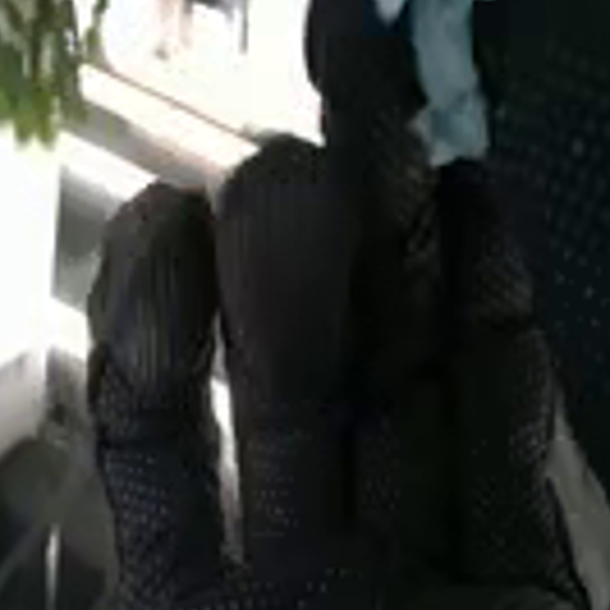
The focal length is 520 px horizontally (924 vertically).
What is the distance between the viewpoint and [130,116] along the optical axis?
363.5 centimetres

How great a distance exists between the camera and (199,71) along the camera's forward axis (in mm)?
3645

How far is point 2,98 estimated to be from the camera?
2635 millimetres

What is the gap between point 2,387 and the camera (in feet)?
10.80

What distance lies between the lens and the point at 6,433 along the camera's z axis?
338.0 cm
